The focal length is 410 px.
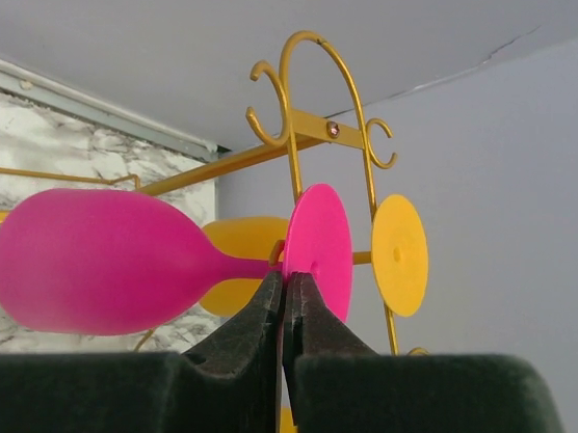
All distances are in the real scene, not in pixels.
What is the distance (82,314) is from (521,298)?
0.41m

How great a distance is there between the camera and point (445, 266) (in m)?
0.46

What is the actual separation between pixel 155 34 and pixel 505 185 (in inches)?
15.44

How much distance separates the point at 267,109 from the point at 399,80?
0.17 metres

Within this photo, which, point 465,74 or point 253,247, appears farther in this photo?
point 465,74

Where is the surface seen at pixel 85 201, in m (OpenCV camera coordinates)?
(-0.091, -0.006, 0.186)

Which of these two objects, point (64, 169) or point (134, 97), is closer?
point (64, 169)

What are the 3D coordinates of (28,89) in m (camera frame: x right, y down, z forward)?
(-0.265, -0.129, 0.427)

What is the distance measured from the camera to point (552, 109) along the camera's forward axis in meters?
0.42

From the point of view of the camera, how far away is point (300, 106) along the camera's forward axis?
0.55 meters

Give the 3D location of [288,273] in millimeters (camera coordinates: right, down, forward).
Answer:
(0, 19, 138)

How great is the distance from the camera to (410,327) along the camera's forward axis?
1.567 ft

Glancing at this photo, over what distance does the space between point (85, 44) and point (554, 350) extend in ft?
1.80

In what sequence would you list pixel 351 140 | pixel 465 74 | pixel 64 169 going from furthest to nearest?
pixel 465 74
pixel 64 169
pixel 351 140

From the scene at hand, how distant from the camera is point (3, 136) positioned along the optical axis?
397mm

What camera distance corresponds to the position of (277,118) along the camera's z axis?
0.59 meters

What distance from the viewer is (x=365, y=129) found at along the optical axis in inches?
9.90

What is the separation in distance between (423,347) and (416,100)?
0.30m

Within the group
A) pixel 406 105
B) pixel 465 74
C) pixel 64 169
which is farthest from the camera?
pixel 406 105

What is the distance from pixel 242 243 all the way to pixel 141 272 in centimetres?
12.6

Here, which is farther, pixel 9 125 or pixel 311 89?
pixel 311 89

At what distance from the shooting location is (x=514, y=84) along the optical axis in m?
0.45

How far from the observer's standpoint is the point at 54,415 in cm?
3.1
